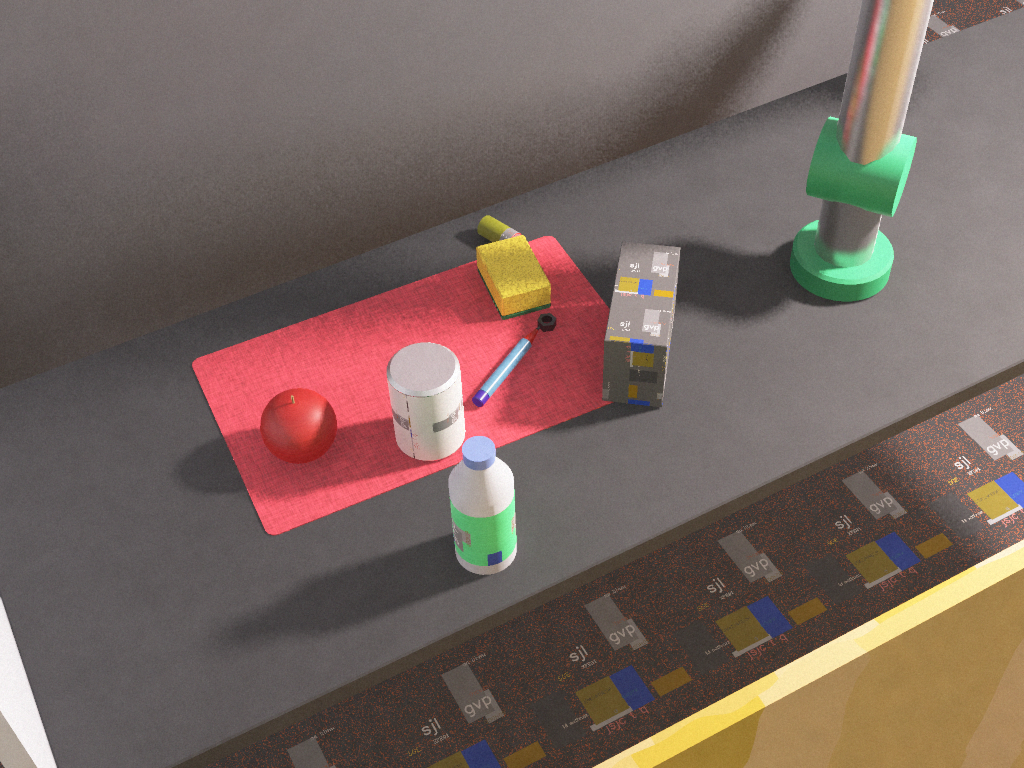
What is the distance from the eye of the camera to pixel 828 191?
4.732 feet

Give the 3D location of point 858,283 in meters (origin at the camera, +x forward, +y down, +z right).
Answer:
(1.506, -0.114, 0.393)

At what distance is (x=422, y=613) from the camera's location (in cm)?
126.8

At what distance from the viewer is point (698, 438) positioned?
140.2 cm

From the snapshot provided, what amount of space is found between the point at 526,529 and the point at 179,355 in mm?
464

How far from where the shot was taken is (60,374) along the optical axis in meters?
1.49

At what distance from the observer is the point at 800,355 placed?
4.848 ft

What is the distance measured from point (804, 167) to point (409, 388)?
0.67 meters

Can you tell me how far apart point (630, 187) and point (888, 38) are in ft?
1.46

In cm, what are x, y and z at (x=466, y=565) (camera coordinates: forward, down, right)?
(129.5, 17.7, -4.4)

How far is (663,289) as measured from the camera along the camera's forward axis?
4.639ft

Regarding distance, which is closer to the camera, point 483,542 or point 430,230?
point 483,542

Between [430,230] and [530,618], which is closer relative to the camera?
[430,230]

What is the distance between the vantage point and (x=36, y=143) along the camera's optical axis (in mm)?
1551

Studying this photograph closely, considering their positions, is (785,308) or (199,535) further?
(785,308)

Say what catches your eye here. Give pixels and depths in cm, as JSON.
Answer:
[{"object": "can", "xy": [426, 401], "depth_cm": 131.5}, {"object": "bottle", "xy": [483, 509], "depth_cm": 121.6}]

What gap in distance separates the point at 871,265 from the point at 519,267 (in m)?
0.40

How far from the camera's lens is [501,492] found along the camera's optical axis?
3.991ft
